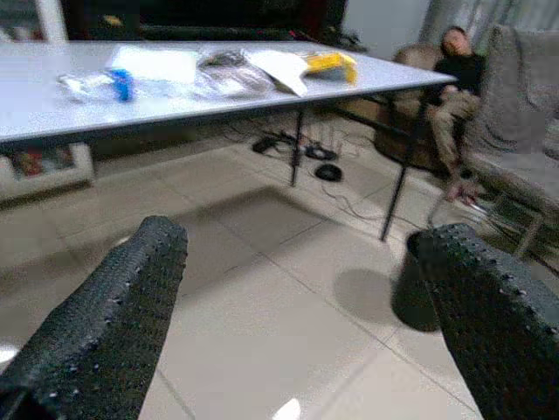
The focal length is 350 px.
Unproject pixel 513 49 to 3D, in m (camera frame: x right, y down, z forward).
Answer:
(0.845, -0.571, 1.280)

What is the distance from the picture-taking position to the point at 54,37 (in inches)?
49.41

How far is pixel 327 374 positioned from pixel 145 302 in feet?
3.14

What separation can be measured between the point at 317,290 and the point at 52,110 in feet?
2.97

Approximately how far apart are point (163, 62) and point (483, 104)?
1.18 m

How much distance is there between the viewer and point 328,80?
2.862 ft

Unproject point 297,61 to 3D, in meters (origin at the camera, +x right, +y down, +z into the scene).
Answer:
(0.039, -0.314, 0.765)

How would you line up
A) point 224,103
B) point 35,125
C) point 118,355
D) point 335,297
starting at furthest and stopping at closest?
point 335,297
point 224,103
point 35,125
point 118,355

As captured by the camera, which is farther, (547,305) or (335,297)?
(335,297)

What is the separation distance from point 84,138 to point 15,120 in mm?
88

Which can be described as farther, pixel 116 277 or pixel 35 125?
pixel 35 125

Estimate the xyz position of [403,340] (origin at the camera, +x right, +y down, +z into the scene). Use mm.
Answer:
(363, 389, 1034)

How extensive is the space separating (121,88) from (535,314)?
0.59 m

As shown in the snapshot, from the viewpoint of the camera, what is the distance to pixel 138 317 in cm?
7.1

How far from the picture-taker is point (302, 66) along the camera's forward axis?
0.76 m

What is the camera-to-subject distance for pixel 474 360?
0.253 feet

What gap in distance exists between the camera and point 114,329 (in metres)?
0.06

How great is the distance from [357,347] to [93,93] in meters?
0.89

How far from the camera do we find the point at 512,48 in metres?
1.28

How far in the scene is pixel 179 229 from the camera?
0.10m

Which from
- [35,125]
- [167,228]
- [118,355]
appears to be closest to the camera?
[118,355]

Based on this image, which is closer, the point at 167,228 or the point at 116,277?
the point at 116,277

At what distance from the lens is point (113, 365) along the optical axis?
0.202ft
